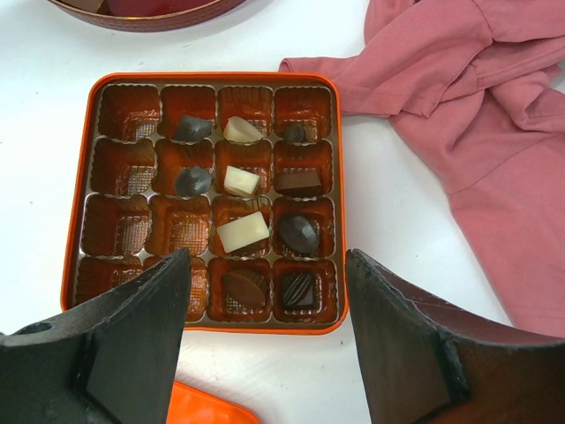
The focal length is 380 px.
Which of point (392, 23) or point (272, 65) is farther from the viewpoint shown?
point (272, 65)

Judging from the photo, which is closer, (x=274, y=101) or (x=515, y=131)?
(x=274, y=101)

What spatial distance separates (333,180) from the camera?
26.9 centimetres

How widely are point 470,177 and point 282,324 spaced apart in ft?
0.611

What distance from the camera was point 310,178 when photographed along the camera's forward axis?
29.4cm

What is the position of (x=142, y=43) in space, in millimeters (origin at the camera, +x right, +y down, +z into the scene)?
(-130, -156, 348)

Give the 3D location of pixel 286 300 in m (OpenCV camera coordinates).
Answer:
(0.003, 0.065, 0.278)

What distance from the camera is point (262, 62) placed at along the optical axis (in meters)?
0.347

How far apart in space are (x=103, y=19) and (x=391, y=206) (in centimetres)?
29.5

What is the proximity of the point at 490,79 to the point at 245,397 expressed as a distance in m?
0.317

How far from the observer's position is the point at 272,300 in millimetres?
258

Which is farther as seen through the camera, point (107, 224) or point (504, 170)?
point (504, 170)

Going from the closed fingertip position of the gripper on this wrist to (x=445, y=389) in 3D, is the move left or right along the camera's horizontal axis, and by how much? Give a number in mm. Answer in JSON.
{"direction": "right", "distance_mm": 34}

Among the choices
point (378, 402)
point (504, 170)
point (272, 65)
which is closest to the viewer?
point (378, 402)

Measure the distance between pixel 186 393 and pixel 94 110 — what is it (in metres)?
0.215

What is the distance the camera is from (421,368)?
0.075m

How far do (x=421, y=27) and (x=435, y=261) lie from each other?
7.20 inches

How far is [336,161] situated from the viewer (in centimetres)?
27.1

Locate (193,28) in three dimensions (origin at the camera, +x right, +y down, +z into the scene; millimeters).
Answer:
(-83, -171, 354)

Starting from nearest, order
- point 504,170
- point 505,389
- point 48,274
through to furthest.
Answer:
point 505,389, point 48,274, point 504,170

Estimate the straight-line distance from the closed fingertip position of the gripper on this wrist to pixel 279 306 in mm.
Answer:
136

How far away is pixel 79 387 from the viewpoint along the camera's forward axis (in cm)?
6.2

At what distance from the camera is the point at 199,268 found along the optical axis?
0.285 m

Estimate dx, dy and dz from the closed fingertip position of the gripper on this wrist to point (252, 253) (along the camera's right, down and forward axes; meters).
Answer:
(-0.017, 0.015, 0.142)

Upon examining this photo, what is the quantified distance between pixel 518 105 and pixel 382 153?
0.113 m

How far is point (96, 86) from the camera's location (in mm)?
270

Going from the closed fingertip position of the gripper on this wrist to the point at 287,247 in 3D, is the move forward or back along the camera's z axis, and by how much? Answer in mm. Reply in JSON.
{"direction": "forward", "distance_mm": 139}
